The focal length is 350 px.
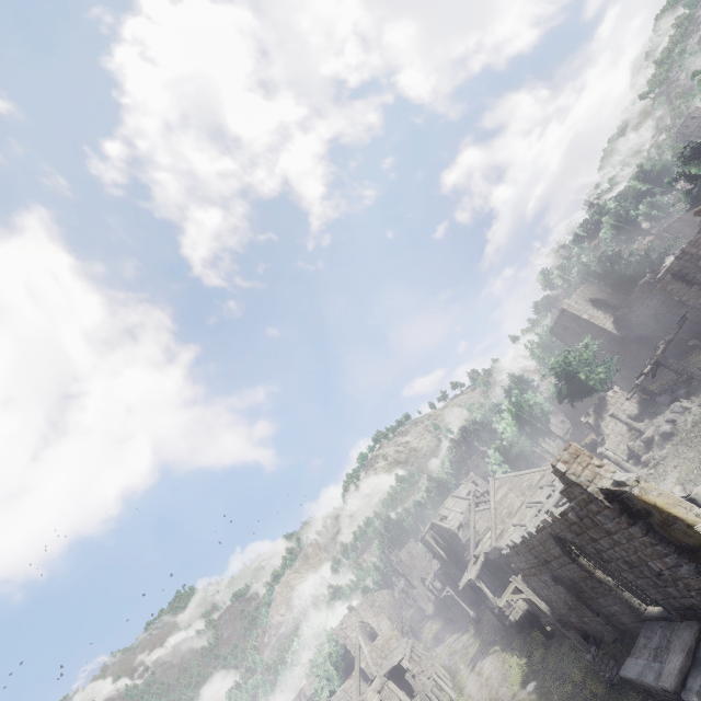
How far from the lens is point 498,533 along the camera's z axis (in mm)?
28016

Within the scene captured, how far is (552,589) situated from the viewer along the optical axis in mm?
18625

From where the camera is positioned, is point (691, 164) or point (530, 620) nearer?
point (530, 620)

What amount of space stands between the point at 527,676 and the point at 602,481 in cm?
1815

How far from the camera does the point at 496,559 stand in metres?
28.5

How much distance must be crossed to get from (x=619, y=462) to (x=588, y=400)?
21.5m

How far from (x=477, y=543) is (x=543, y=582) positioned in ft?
61.0

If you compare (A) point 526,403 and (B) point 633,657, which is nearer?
(B) point 633,657

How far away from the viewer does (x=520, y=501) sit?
2914 centimetres

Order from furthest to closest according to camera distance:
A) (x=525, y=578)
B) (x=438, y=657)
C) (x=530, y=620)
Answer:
(x=438, y=657) > (x=530, y=620) > (x=525, y=578)

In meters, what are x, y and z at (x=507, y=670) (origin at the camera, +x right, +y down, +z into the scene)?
(10.78, 21.97, 24.03)

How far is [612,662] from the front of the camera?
14234 mm

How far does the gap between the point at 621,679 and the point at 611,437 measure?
17.4 metres

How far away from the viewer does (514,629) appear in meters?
29.2

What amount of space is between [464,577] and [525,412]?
19.4m

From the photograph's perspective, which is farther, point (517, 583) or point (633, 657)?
point (517, 583)

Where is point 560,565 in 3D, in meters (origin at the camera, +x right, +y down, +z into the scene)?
(9.84, 10.09, 16.44)

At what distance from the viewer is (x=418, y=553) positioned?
241ft

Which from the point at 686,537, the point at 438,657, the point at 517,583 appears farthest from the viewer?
the point at 438,657

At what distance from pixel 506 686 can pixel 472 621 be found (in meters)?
27.4

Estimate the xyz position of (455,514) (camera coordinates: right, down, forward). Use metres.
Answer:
(13.73, 21.49, 46.00)

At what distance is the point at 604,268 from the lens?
1474 inches

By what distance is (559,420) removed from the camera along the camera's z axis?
57.9m
